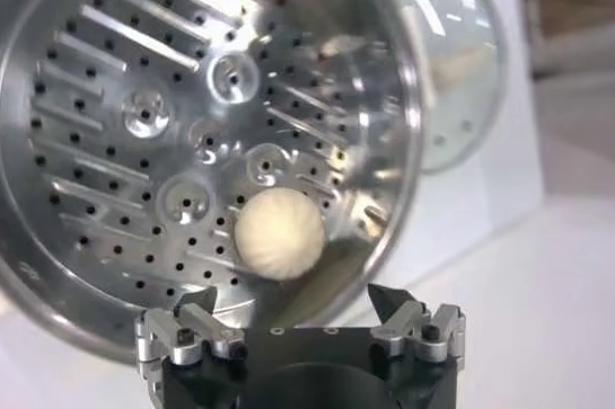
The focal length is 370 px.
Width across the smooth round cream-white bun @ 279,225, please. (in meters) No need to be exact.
roughly 0.07 meters

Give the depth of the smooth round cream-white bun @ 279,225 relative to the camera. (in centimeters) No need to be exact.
About 28 centimeters from the camera.

